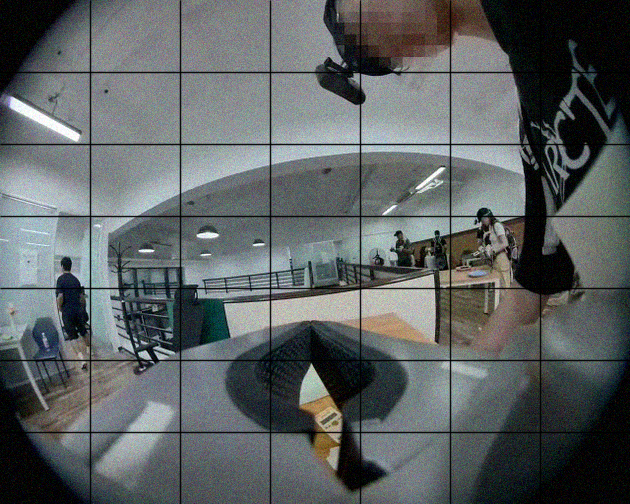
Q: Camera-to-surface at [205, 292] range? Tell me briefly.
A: 7.1 m.
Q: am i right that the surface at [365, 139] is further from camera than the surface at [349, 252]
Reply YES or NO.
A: NO.
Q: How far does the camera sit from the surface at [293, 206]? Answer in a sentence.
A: It's about 5.4 m away.
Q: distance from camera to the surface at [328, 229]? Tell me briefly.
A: Roughly 6.9 m.
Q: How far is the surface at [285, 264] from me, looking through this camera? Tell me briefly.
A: Around 7.4 m.
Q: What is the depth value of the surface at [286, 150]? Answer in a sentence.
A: The surface at [286, 150] sits about 1.2 m away.
